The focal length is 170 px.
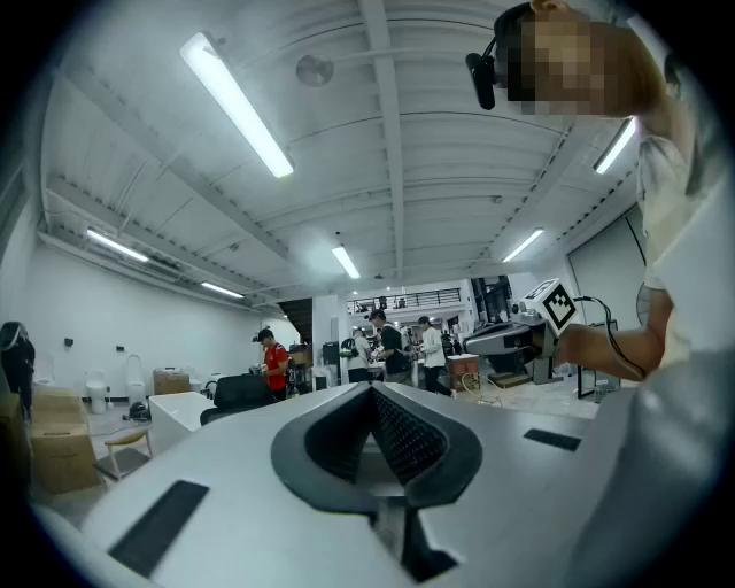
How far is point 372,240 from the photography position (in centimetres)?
287.3

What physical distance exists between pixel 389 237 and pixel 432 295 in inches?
128.57

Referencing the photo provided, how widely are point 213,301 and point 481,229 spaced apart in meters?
6.56

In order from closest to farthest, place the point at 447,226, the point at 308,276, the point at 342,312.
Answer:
the point at 447,226, the point at 308,276, the point at 342,312

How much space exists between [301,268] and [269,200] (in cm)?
169.4

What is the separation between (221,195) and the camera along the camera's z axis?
1479 mm

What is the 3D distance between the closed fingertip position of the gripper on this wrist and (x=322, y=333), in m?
4.99

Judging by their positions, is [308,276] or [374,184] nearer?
[374,184]

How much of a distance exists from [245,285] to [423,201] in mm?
4277

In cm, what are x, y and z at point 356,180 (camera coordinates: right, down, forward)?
(-12.7, -128.6, 167.8)

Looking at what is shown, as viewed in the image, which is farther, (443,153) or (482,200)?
(482,200)

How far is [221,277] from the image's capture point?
121.56 inches

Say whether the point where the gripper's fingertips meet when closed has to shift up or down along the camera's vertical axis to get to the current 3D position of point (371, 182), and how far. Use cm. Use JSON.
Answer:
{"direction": "up", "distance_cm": 134.7}

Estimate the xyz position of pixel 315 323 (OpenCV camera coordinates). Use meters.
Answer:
(-1.483, 0.706, 4.706)

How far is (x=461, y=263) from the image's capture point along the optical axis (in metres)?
3.84

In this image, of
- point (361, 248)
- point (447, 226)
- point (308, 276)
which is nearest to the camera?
point (447, 226)

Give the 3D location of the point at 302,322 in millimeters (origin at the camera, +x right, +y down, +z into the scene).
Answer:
(-2027, 743, 5133)

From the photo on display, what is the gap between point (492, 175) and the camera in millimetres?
1528

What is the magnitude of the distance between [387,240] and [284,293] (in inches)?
133.05

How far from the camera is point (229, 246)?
97.14 inches

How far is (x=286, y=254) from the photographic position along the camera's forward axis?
2844 millimetres

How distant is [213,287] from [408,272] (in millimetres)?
4633

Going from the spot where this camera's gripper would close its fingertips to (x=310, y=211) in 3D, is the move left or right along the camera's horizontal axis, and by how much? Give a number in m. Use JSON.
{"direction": "left", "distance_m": 0.763}

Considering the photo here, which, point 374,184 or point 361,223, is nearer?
point 374,184

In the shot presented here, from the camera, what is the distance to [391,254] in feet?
11.04

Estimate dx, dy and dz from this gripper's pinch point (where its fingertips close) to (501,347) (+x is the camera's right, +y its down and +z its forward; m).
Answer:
(0.186, 0.019, 0.102)

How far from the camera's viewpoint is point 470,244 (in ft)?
10.15
